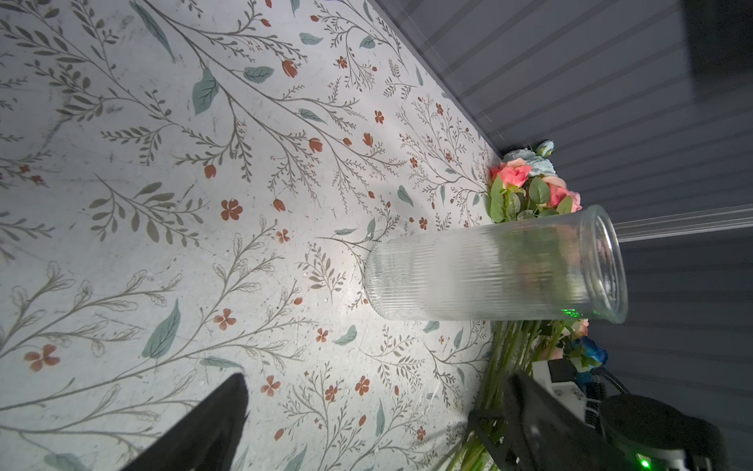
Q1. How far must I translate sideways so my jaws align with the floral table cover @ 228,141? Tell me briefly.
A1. Something like 12.0 centimetres to the left.

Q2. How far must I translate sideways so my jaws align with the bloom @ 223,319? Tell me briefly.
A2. Something like 11.3 centimetres to the left.

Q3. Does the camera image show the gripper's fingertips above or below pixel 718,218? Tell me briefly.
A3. In the camera image, the gripper's fingertips are below pixel 718,218.

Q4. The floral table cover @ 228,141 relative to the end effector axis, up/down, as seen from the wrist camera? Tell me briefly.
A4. 5.5 centimetres up.

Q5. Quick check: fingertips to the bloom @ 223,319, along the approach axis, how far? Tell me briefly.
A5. About 9.1 centimetres.

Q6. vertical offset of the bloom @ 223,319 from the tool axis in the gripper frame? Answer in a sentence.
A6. It's 5.3 centimetres down in the gripper's frame.

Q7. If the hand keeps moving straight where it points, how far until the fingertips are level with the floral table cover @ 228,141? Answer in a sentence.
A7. That'd be 16.8 centimetres.

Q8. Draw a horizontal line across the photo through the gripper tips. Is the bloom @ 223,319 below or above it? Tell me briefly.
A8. The bloom @ 223,319 appears above the gripper tips in the photo.

